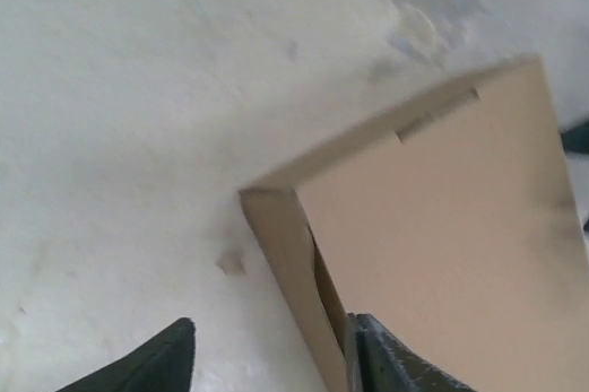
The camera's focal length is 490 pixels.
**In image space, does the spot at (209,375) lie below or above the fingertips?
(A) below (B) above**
A

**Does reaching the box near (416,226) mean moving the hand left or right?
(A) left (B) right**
B

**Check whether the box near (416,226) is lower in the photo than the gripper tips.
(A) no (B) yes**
A

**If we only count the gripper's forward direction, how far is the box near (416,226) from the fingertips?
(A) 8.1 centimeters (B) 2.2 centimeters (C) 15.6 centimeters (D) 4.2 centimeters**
A

